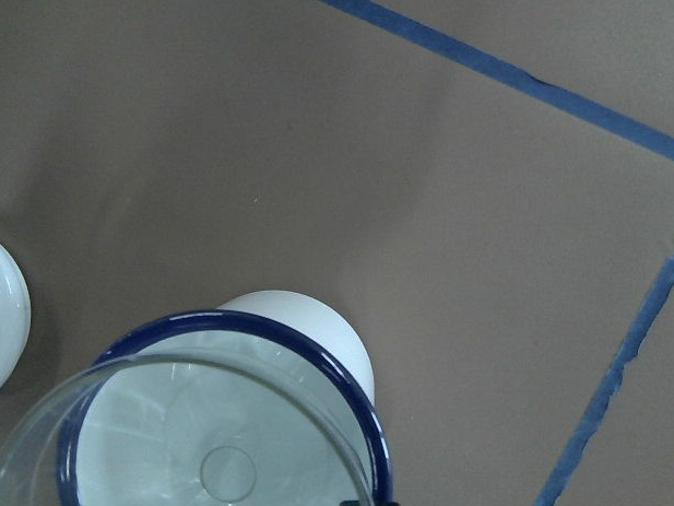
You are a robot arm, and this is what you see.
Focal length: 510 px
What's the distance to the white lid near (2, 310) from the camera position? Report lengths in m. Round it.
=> 0.25
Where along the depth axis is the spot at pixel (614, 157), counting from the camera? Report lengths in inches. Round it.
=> 10
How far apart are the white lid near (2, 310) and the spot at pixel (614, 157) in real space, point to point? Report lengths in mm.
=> 310
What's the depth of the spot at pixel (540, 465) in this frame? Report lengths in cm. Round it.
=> 25
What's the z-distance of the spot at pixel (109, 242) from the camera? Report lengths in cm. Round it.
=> 26
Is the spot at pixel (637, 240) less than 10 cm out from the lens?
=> No
